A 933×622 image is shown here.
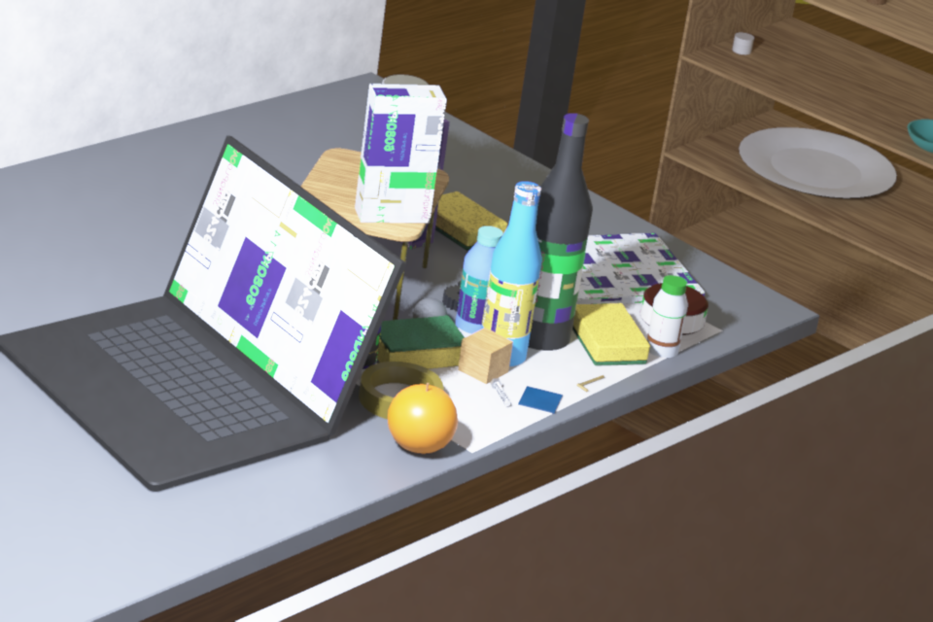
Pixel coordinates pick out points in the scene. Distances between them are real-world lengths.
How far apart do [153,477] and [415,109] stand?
0.574 m

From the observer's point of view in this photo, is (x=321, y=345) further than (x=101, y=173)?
No

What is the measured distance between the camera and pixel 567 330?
3.010 m

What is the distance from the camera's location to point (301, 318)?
110.33 inches

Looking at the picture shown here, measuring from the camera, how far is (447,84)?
18.091 ft

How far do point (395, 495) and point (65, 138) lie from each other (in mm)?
903

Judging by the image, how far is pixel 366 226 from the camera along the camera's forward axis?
2945mm

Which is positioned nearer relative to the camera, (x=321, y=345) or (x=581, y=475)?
(x=581, y=475)

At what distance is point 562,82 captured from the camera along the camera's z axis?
16.473 feet

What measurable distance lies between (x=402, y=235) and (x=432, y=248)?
0.915 feet

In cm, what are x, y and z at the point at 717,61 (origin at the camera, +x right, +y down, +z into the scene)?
(41.1, -40.8, 395.1)

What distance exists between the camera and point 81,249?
3084 millimetres

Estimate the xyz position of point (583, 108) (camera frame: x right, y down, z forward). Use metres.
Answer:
(0.267, -0.461, 5.493)

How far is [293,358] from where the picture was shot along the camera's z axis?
9.206ft

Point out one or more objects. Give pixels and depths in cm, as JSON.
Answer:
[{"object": "bottle", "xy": [515, 274], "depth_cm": 289.9}, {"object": "sponge", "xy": [464, 220], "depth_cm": 323.8}]

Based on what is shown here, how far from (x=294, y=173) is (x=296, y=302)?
578 millimetres

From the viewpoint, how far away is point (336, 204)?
2.987m
